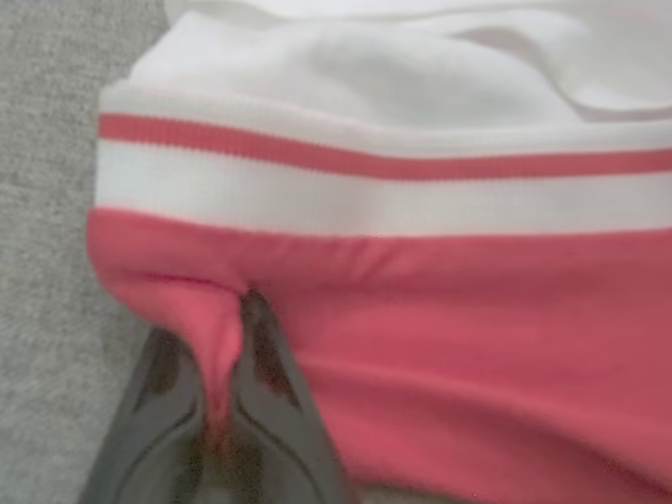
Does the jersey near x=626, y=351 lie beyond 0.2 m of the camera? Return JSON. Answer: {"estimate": false}
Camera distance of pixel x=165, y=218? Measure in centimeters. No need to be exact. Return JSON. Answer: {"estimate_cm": 9}
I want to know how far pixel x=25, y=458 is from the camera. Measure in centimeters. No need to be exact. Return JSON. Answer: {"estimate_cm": 7}
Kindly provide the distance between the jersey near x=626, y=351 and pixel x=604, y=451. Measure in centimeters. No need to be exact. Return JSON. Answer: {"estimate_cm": 2}
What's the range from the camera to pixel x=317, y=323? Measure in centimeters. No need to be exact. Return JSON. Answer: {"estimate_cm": 10}
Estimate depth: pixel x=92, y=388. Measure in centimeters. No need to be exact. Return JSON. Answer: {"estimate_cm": 8}
